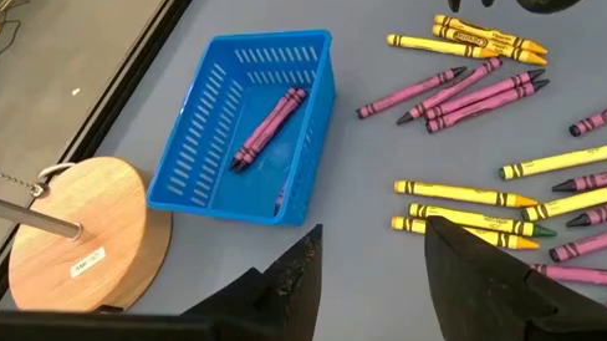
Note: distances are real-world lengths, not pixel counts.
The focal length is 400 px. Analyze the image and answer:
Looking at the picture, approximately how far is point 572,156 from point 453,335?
22.1 cm

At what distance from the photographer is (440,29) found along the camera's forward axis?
12.78 inches

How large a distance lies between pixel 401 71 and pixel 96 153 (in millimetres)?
315

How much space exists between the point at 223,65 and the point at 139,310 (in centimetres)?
21.3

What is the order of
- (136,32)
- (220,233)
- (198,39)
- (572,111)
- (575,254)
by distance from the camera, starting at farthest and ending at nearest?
1. (136,32)
2. (198,39)
3. (220,233)
4. (572,111)
5. (575,254)

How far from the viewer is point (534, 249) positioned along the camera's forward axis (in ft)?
0.79

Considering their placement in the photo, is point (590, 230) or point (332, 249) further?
point (332, 249)

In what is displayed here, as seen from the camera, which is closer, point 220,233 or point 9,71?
point 220,233

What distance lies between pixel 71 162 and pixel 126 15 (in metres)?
1.90

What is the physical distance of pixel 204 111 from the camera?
0.34 metres

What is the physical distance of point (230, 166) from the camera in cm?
34.5

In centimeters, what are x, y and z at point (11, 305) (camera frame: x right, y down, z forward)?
(-26.7, 12.4, 38.4)

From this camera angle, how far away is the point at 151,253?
12.79 inches

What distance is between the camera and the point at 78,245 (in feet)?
1.10

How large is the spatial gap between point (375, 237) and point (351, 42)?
18.1cm

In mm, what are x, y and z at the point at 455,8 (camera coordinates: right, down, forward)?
(115, -122, 294)

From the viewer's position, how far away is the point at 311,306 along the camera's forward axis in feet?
0.28

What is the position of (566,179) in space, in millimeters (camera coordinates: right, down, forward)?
(170, 6, 249)

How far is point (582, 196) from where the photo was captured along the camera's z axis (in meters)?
0.24

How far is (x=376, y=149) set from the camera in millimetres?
309

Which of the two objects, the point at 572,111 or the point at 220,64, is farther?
the point at 220,64

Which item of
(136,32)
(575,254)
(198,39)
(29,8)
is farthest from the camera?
(29,8)

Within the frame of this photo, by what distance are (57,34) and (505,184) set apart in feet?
8.24
